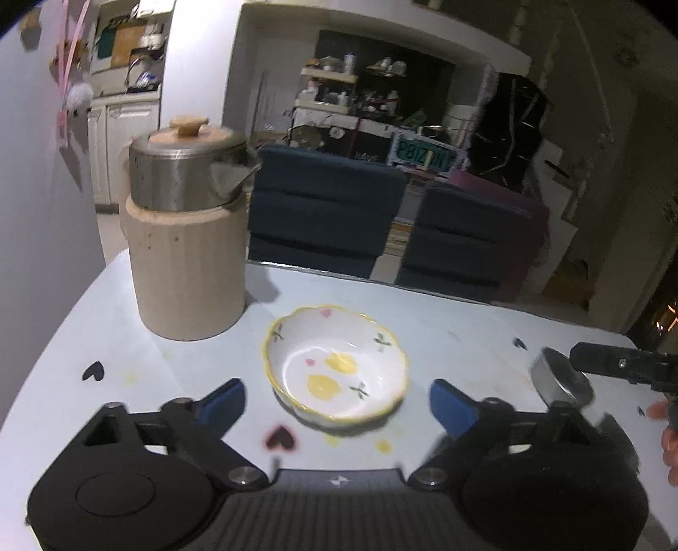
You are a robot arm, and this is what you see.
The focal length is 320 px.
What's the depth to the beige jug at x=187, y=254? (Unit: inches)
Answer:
The beige jug at x=187, y=254 sits about 10.8 in away.
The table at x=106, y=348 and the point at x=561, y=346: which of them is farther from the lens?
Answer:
Farther: the point at x=561, y=346
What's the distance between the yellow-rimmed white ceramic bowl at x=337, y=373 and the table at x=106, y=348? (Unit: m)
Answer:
Estimated: 0.282 m.
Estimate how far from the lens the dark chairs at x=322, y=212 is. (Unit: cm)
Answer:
Depth: 79.9 cm.
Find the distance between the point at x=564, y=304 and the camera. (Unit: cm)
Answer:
Approximately 231.6 cm.
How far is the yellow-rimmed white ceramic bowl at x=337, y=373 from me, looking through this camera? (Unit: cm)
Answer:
Roughly 35.6 cm from the viewpoint.
